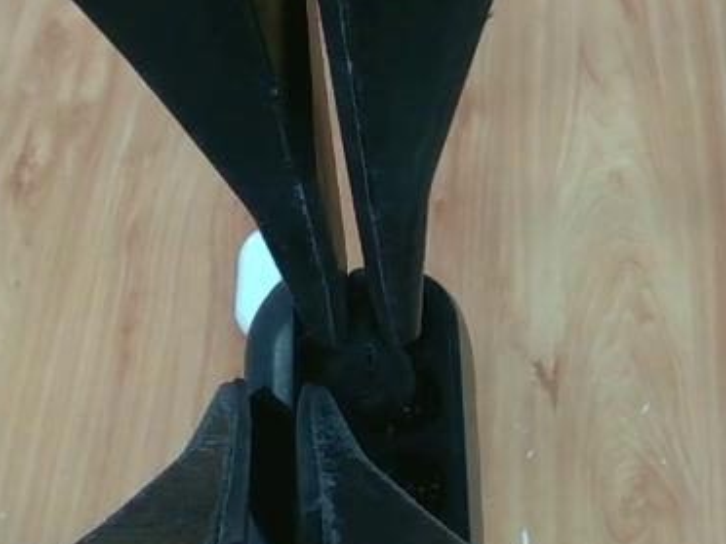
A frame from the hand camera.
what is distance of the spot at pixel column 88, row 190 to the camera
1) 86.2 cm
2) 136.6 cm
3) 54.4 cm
3) 54.4 cm

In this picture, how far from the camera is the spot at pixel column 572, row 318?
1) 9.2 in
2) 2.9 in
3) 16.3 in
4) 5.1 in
3) 16.3 in

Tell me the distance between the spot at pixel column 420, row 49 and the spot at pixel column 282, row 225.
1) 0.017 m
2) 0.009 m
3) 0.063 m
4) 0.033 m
4) 0.033 m

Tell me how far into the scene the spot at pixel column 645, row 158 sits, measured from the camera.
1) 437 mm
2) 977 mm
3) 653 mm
1) 437 mm

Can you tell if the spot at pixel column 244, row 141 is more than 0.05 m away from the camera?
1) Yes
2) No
1) Yes

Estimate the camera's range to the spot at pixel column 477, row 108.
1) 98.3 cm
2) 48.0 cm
2) 48.0 cm

